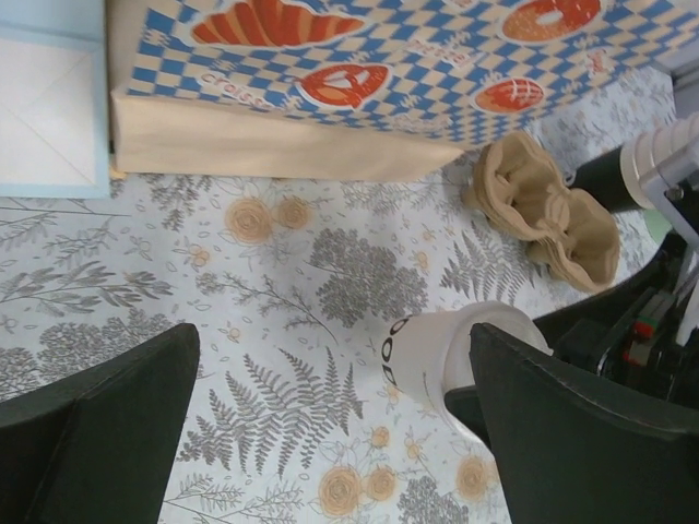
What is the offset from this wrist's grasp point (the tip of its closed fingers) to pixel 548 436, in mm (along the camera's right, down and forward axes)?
(44, 15, -55)

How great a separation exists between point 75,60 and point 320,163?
19.0 centimetres

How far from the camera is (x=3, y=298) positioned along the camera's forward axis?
0.983 feet

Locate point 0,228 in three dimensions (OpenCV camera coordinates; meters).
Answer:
(-0.232, -0.022, 0.306)

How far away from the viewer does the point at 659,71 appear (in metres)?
0.80

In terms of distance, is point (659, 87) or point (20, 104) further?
point (659, 87)

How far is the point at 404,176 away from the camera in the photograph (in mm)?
455

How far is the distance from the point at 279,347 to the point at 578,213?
381mm

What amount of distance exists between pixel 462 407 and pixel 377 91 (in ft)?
0.63

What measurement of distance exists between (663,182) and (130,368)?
189mm

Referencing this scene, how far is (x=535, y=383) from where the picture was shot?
0.10 metres

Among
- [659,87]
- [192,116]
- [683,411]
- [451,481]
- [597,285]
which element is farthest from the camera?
[659,87]

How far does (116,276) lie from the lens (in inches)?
13.19

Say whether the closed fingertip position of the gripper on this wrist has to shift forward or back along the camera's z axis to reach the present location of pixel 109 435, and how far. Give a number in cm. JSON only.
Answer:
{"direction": "back", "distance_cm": 6.0}

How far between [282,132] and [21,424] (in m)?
0.28

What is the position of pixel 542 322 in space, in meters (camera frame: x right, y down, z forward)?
(0.129, 0.041, 0.316)

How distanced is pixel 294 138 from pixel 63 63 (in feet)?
0.54

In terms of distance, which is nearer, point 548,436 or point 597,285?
point 548,436

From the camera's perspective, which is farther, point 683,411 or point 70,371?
point 70,371

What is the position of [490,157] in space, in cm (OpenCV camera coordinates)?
(14.0, -10.3, 46.6)

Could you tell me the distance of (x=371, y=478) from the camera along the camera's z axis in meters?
0.41

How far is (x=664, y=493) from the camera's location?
6.1 cm

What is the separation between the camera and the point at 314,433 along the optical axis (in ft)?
1.27

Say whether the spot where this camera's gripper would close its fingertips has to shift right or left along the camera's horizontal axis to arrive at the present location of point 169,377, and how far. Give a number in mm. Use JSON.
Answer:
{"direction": "left", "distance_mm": 42}

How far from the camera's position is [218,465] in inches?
13.64

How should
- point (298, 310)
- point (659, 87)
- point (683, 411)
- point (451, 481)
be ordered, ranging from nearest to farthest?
1. point (683, 411)
2. point (298, 310)
3. point (451, 481)
4. point (659, 87)

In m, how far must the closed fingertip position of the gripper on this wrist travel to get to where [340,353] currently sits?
0.27
